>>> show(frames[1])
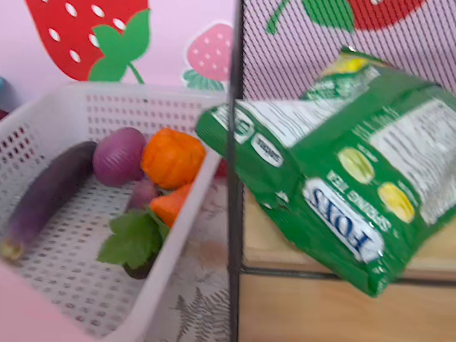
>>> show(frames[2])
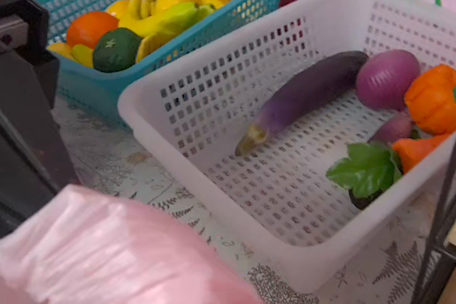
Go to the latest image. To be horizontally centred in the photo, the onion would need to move left.
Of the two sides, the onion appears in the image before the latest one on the left.
